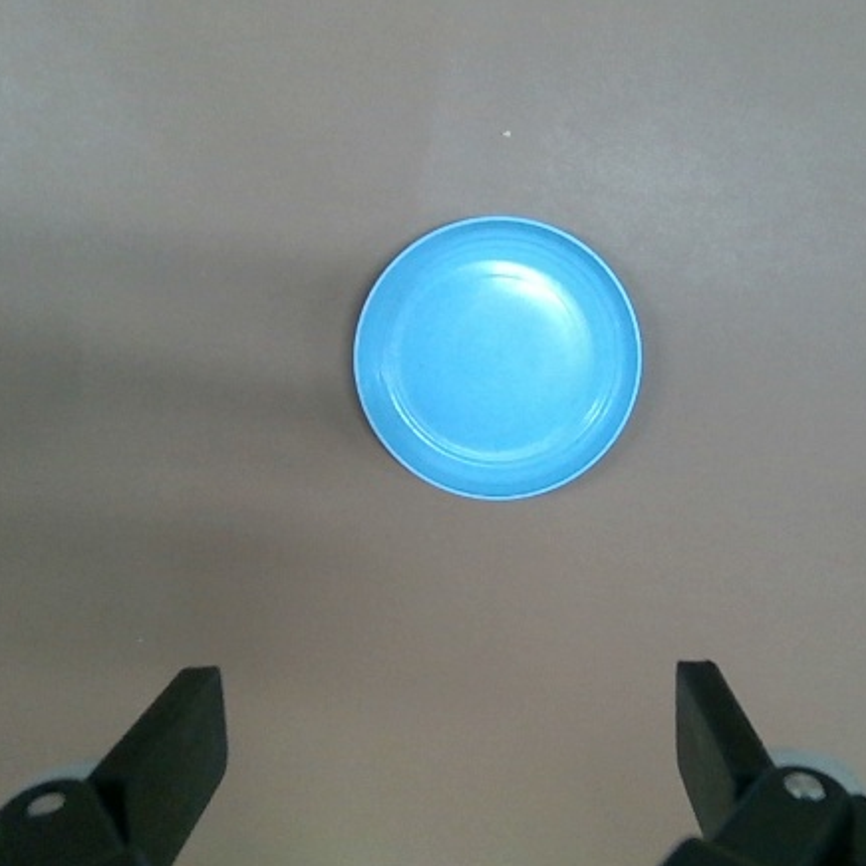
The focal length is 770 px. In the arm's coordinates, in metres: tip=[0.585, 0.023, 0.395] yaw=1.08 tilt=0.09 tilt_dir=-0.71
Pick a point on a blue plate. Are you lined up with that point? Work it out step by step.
Blue plate: at (499, 344)
Spot straight below the gripper: (491, 371)
Error right in the image ≈ 0.006 m
Error up in the image ≈ 0.018 m
Image right, in the arm's axes = (cos(yaw), sin(yaw)) = (cos(1.08), sin(1.08)) = (0.471, 0.882)
Image up, in the arm's axes = (-sin(yaw), cos(yaw)) = (-0.882, 0.471)
Move = error right × image right + error up × image up = 0.006 × (0.471, 0.882) + 0.018 × (-0.882, 0.471) = (-0.013, 0.014) m
Target = tip + move = (0.585, 0.023) + (-0.013, 0.014) = (0.572, 0.037) m
Length of the move = √((-0.013)² + 0.014²) = 0.019 m
Lined up (within 0.02 m)? 0.019 < 0.02, so yes
